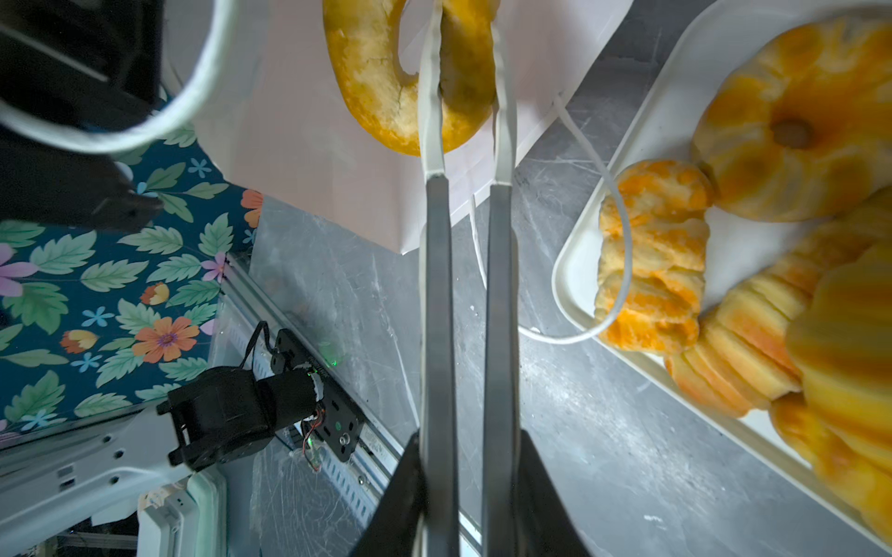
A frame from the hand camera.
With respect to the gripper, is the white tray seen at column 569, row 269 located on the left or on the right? right
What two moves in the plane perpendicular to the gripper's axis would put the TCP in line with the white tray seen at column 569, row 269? right: 84 mm / down: 25 mm
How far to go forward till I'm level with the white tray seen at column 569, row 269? 160 mm
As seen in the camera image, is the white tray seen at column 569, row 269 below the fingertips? no
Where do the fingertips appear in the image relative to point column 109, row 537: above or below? above
